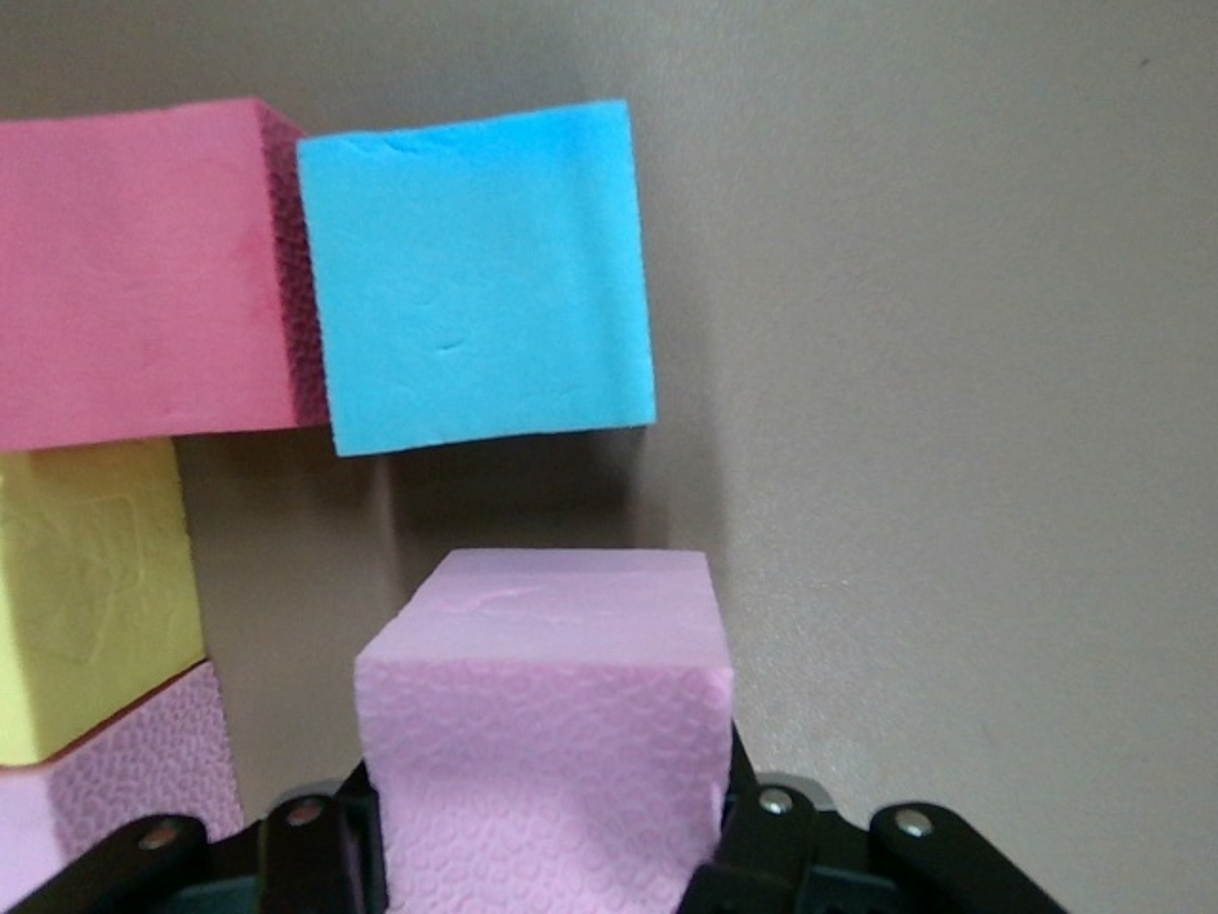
From the camera's point of view, which is nearer: the blue block near (476, 277) or the pink block near (549, 734)? Answer: the pink block
From this photo, how wide is the blue block near (476, 277)? A rough figure will do. Answer: 6 centimetres
